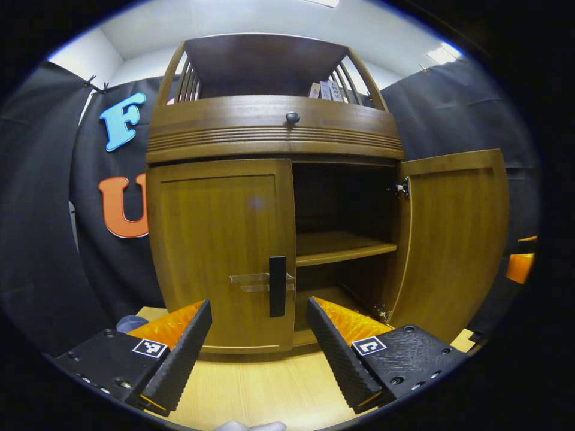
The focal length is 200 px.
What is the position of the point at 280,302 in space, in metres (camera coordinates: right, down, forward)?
(-0.008, 0.174, 0.305)

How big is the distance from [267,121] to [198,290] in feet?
1.241

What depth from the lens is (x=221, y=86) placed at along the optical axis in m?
0.572

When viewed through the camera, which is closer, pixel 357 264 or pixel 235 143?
pixel 235 143

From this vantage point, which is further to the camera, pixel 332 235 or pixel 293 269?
pixel 332 235

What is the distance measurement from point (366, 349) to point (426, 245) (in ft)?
1.156

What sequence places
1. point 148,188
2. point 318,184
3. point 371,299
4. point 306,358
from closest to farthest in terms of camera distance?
point 148,188 < point 306,358 < point 371,299 < point 318,184

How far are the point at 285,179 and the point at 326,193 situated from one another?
41.0 centimetres

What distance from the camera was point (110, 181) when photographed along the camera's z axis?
53.3cm

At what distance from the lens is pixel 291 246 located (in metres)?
0.332

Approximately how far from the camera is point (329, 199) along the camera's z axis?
703 mm

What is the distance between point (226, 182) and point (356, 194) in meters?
0.427

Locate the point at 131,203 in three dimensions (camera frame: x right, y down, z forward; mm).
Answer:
(-617, -58, 578)

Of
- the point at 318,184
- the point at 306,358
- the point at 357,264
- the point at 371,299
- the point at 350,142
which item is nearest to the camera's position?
the point at 350,142

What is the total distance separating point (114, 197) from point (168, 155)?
575 millimetres

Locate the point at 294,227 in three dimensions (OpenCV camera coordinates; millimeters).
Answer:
(12, 23, 329)

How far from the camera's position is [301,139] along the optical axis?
316mm

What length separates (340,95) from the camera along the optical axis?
0.536 meters

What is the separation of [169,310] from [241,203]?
297 mm

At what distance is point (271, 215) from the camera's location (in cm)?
32.0

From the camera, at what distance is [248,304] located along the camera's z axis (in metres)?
0.330

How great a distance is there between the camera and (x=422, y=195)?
320 millimetres

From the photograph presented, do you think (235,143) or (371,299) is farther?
(371,299)
